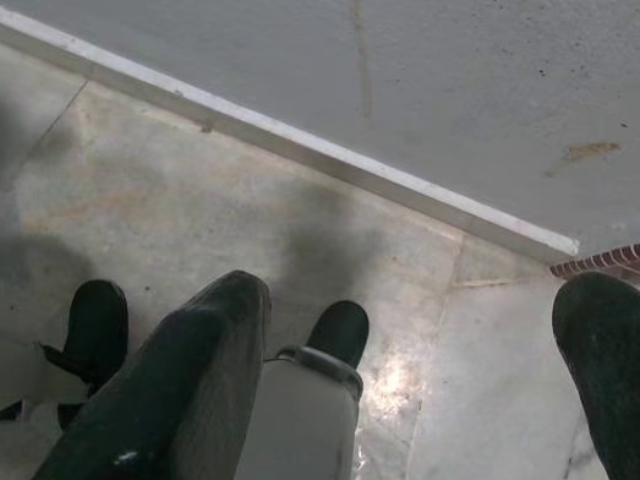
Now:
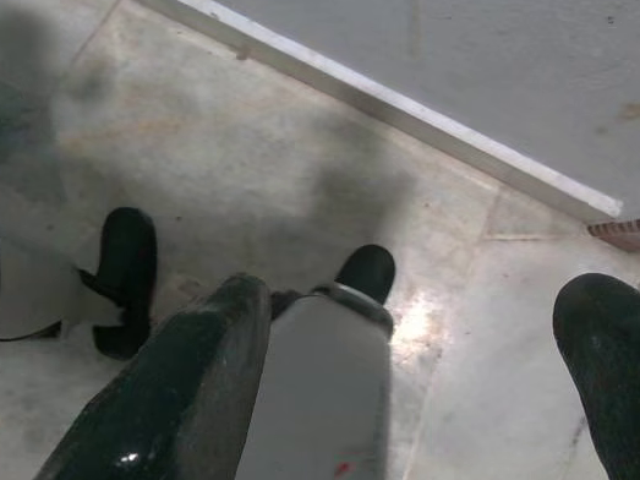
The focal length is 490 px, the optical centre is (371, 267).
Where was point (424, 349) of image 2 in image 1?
[403, 402]
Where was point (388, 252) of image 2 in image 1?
[360, 307]
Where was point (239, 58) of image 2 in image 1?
[203, 131]
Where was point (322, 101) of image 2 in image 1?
[286, 166]
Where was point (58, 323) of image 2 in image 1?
[18, 404]
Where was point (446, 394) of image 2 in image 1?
[429, 447]
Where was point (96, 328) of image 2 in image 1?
[60, 407]
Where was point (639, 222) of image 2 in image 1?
[596, 258]
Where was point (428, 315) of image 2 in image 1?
[405, 367]
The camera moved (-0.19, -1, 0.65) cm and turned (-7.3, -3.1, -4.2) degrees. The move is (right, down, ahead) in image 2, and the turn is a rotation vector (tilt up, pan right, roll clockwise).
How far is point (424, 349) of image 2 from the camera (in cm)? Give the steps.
Match in image 1: (403, 402)
Lens distortion: small
Corrected for the turn = (403, 402) rotated by (7.3, 3.1, 4.2) degrees = (421, 340)
Shift in y = 340 - 349 = -9 px, too small to triangulate
Estimated depth ≈ 62.9 cm
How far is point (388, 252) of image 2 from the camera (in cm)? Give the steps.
Match in image 1: (360, 307)
Lens distortion: small
Corrected for the turn = (360, 307) rotated by (7.3, 3.1, 4.2) degrees = (386, 245)
Shift in y = 245 - 252 = -7 px, too small to triangulate
Estimated depth ≈ 61.8 cm
